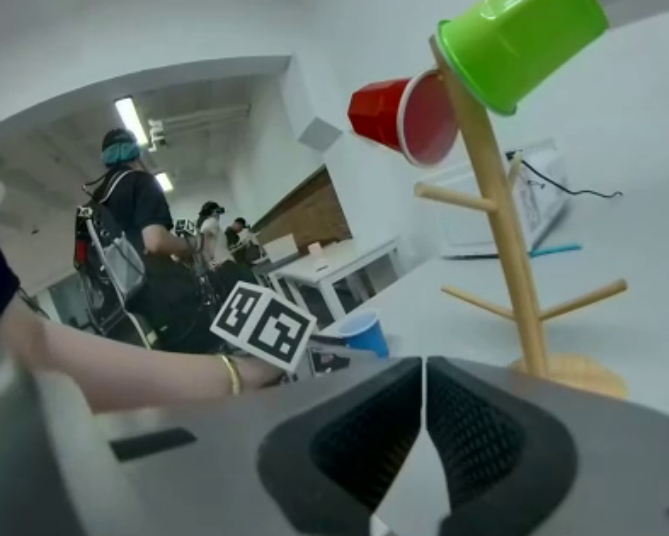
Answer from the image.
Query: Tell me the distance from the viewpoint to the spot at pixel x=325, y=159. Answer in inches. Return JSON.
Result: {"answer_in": 73.8}
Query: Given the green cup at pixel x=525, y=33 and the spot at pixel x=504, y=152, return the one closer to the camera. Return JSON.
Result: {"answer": "green cup at pixel x=525, y=33"}
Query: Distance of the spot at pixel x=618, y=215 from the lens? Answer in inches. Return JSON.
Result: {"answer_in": 15.0}
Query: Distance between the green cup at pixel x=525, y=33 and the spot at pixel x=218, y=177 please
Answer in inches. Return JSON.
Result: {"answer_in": 232.8}
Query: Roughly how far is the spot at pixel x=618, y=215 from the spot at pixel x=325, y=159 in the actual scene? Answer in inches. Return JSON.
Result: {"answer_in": 72.3}
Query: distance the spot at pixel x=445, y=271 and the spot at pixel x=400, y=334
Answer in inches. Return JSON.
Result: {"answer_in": 10.6}
